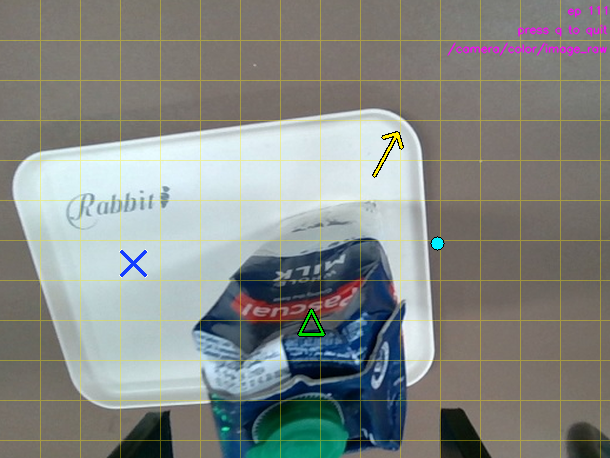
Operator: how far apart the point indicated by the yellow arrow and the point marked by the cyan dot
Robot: 3.5 in
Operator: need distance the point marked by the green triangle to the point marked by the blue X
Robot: 9.6 in
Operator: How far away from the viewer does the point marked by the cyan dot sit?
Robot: 13.3 in
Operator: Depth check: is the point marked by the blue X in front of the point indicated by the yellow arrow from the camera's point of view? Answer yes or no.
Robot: no
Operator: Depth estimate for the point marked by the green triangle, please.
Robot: 6.5 in
